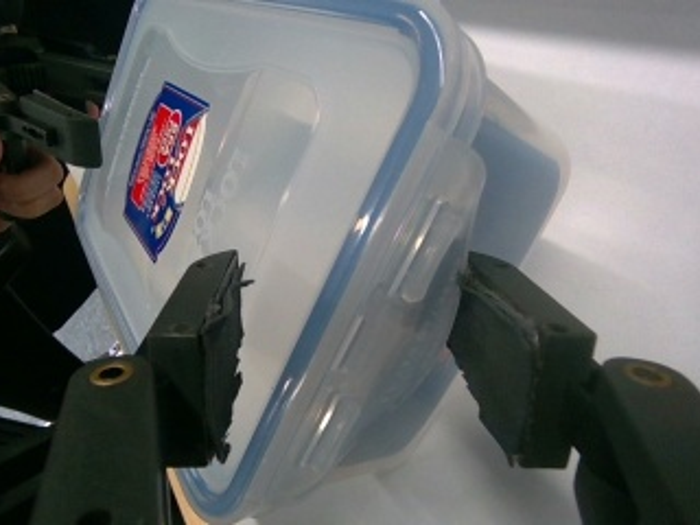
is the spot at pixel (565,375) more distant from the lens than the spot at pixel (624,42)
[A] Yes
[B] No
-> B
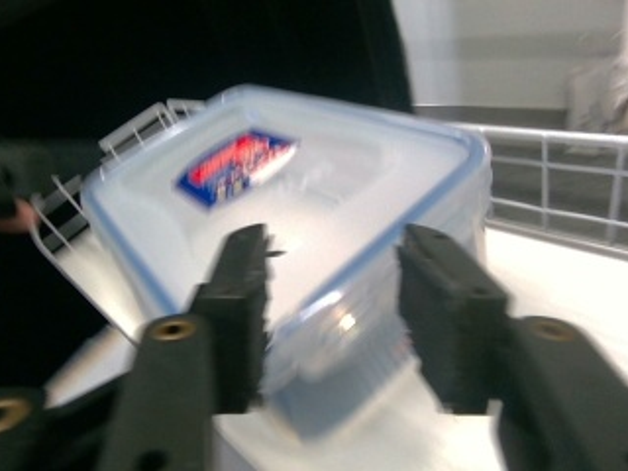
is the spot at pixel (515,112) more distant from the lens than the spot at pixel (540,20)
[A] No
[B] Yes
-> B
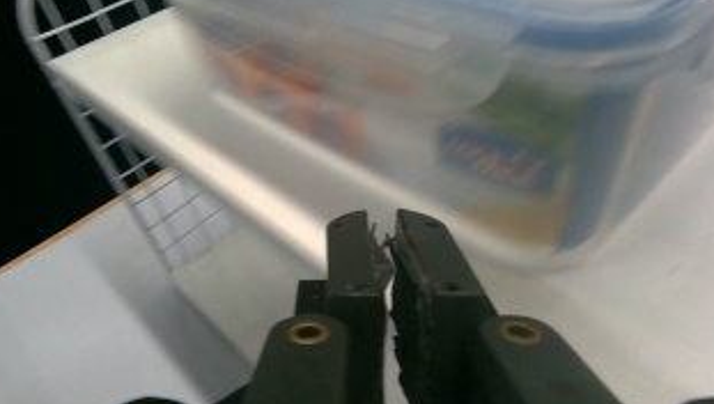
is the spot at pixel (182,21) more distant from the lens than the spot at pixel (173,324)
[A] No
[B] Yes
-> A
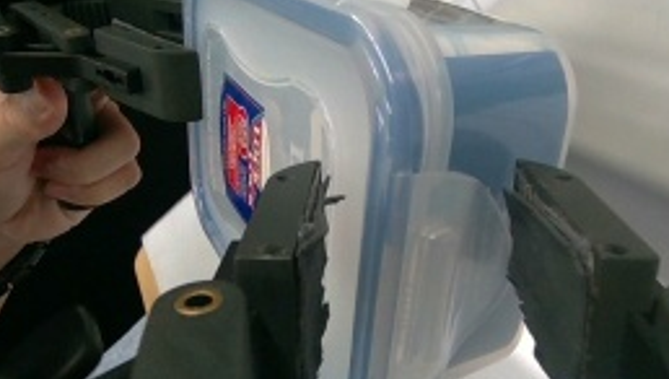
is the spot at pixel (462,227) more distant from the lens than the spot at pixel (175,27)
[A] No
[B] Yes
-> A
